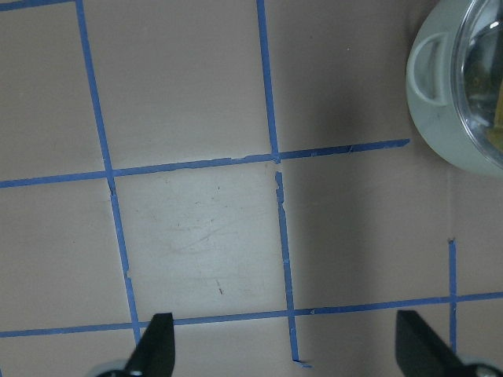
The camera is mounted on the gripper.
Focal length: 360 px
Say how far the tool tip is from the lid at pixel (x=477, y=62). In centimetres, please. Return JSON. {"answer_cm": 43.2}
